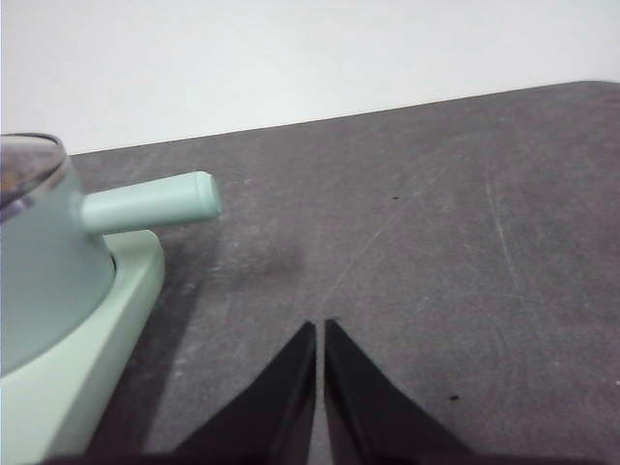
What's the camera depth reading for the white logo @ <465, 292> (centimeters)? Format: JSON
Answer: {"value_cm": null}
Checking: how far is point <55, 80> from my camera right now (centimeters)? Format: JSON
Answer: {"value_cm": 69.0}
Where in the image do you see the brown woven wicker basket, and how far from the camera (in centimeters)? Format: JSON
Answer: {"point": null, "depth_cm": null}
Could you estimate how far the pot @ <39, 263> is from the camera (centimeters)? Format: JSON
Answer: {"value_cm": 24.0}
